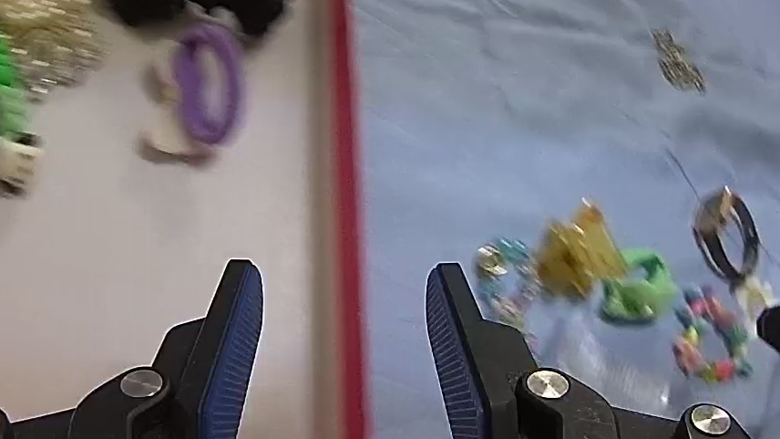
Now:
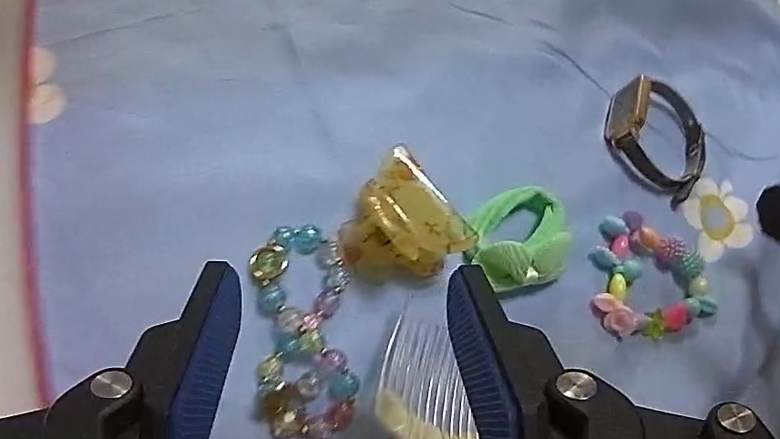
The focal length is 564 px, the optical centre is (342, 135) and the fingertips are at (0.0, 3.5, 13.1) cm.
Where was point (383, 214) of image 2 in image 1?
[575, 243]
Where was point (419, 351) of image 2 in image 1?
[570, 350]
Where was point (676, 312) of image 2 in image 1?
[724, 366]
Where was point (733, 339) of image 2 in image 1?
[760, 397]
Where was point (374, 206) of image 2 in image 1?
[567, 236]
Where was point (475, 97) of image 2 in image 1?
[619, 177]
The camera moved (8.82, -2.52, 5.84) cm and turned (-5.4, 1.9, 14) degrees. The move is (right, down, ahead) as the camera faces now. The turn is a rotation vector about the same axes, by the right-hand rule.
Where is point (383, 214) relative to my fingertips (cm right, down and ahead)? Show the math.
In image 1: (575, 243)
Lens distortion: too large to triangulate
Depth ≈ 18.0 cm
Right of the camera = (x − centre x) × depth / focal length = (383 − 342) × 18.0 / 564 = 1.3 cm
Down from the camera = (y − centre y) × depth / focal length = (214 − 135) × 18.0 / 564 = 2.5 cm
Offset = (right, down, depth) − fingertips = (1.3, 2.5, 18.0) − (0.0, 3.5, 13.1) = (1.3, -1.0, 4.9) cm
Would closing now pinch that exact spot? no
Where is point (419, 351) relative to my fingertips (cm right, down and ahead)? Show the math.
In image 1: (570, 350)
Lens distortion: too large to triangulate
Depth ≈ 17.9 cm
Right of the camera ≈ 2.6 cm
Down from the camera ≈ 7.3 cm
Offset = (right, down, depth) − fingertips = (2.6, 7.3, 17.9) − (0.0, 3.5, 13.1) = (2.6, 3.8, 4.8) cm
Would closing now pinch that exact spot? no
